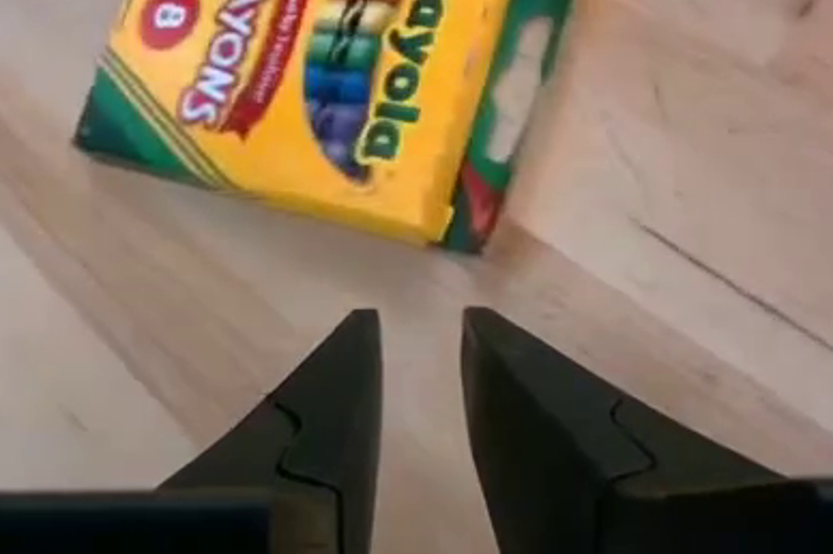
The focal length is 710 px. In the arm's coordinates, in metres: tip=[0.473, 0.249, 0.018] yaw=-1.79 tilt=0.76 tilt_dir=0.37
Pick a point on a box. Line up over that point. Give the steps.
Box: at (335, 61)
Spot straight below the gripper: (483, 359)
Gap right in the picture ~ -0.027 m
Gap up in the picture ~ 0.062 m
Picture right, in the arm's axes = (cos(yaw), sin(yaw)) = (cos(-1.79), sin(-1.79)) = (-0.217, -0.976)
Picture up, in the arm's axes = (-sin(yaw), cos(yaw)) = (0.976, -0.217)
Move = gap right * picture right + gap up * picture up = -0.027 * (-0.217, -0.976) + 0.062 * (0.976, -0.217) = (0.066, 0.013) m
Goal = tip + move = (0.473, 0.249) + (0.066, 0.013) = (0.539, 0.262) m
Distance to move = sqrt(0.066**2 + 0.013**2) = 0.067 m
Already lined up (within 0.02 m)? 0.067 >= 0.02, so no
